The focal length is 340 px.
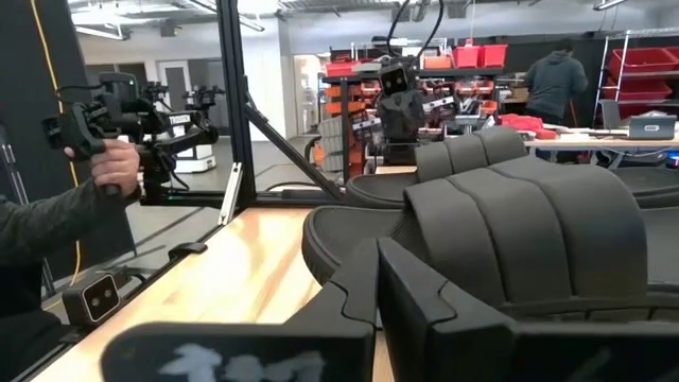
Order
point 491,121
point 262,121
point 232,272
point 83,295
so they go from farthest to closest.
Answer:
point 491,121
point 262,121
point 232,272
point 83,295

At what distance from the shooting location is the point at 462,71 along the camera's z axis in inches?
78.19

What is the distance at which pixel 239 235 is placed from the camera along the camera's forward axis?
0.631m

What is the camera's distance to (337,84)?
2500mm

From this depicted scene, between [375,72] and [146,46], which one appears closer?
[375,72]

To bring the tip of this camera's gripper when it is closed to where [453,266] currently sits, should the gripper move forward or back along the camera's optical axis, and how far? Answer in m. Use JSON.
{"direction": "forward", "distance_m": 0.025}

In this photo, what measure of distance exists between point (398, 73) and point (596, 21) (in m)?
4.430

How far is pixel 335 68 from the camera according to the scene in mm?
2428

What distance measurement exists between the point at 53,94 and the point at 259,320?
7.238ft

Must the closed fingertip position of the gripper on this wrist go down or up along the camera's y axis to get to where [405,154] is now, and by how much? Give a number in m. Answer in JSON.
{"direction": "up", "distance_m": 0.094}

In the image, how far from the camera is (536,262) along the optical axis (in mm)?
130

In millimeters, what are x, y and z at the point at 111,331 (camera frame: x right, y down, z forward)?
(-256, 156, 379)

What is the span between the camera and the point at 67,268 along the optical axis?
6.454 feet

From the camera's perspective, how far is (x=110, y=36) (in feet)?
13.591

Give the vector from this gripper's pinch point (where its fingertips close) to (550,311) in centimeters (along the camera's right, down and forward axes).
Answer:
(7.0, 2.7, 2.1)

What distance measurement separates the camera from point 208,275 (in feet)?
1.621

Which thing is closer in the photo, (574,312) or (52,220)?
(574,312)

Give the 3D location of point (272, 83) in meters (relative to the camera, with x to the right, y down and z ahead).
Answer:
(-0.920, -1.444, 4.569)

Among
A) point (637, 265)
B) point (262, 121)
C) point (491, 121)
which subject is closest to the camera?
point (637, 265)

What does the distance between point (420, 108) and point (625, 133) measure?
221.3cm

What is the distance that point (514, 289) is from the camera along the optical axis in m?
0.131

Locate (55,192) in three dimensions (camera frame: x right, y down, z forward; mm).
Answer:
(-1577, 6, 1874)

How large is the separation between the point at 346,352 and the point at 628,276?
0.142 m

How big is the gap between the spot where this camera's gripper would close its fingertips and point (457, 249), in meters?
0.044

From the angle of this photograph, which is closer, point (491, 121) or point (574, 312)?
point (574, 312)

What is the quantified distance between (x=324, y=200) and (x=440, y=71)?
158.9cm

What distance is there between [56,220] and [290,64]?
4321 mm
